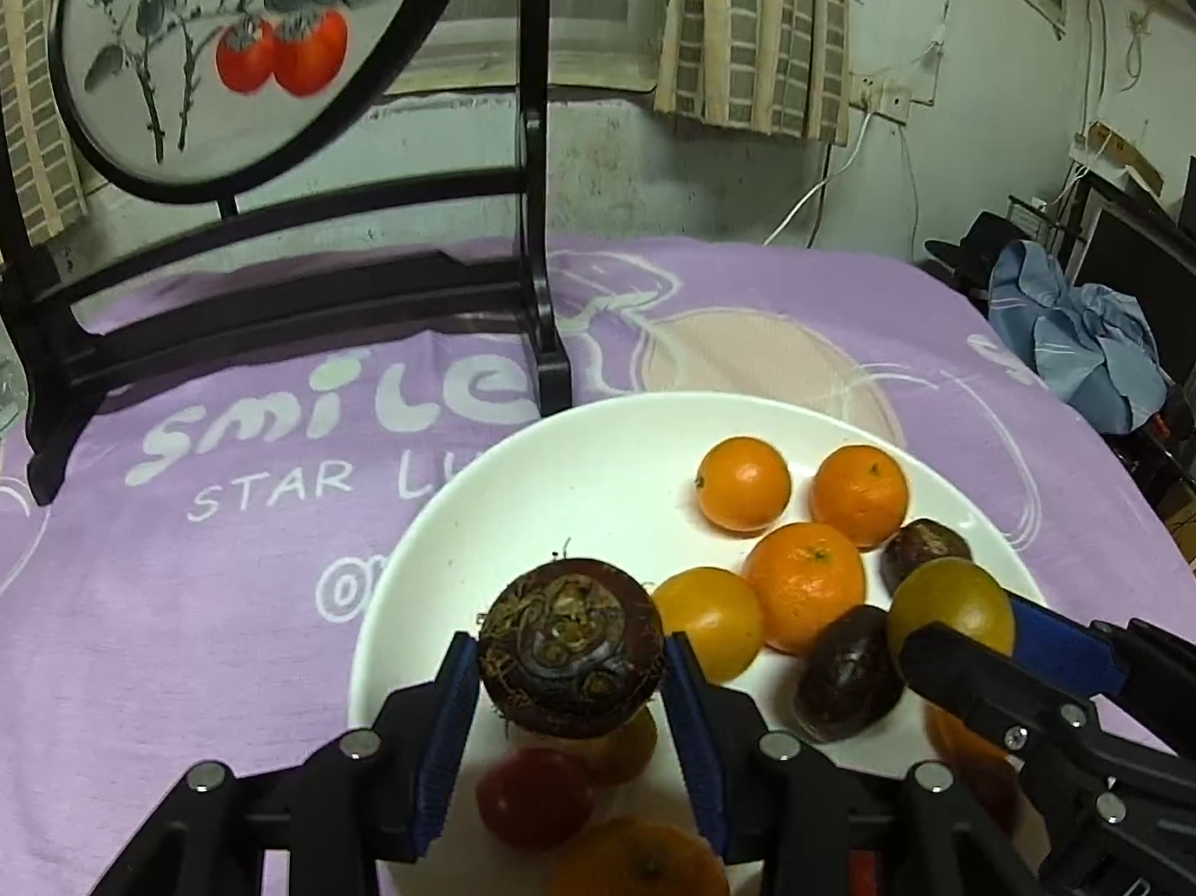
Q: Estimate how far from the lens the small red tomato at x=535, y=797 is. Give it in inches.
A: Somewhere near 4.5 in.
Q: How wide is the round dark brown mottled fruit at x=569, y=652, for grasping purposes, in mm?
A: Probably around 41 mm.
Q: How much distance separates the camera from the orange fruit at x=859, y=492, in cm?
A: Roughly 18.4 cm.
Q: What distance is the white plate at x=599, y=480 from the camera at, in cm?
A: Estimated at 20.8 cm.
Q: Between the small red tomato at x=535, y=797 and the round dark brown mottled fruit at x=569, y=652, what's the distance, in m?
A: Approximately 0.041 m.
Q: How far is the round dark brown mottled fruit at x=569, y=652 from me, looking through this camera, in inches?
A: The round dark brown mottled fruit at x=569, y=652 sits about 4.2 in away.
